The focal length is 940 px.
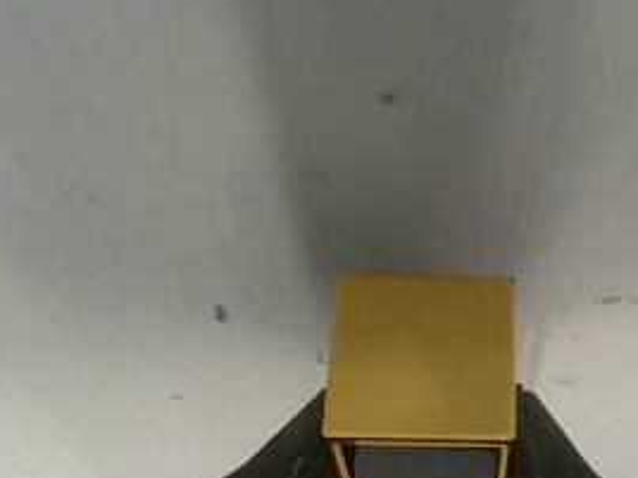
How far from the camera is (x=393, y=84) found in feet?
0.351

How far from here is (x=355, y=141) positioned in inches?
4.51

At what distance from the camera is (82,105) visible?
0.109 m

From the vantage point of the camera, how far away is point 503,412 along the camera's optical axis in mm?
113

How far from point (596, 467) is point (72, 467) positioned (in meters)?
0.112

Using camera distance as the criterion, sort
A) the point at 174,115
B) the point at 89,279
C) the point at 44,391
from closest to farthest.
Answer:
the point at 174,115 → the point at 89,279 → the point at 44,391

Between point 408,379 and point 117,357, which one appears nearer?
point 408,379

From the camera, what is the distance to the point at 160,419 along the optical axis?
6.81 inches

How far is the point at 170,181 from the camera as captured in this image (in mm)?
120

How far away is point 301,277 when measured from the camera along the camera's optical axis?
137mm

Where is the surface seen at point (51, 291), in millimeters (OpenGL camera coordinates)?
(-37, -8, -138)

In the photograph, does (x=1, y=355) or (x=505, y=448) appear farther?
(x=1, y=355)

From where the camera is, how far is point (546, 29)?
0.330ft

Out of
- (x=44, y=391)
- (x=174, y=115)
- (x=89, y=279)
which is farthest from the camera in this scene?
(x=44, y=391)

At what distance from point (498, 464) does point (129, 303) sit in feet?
0.193

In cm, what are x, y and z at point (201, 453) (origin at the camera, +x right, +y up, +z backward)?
(-2.2, -4.2, -18.6)

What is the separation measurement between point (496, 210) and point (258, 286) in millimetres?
37

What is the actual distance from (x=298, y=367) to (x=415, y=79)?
2.67 inches

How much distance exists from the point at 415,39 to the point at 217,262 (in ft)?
0.156

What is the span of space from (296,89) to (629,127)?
41mm

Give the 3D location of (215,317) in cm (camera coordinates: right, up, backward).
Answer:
(-1.5, -1.2, -14.6)

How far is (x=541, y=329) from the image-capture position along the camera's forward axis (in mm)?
153

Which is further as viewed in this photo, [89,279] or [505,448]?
[89,279]
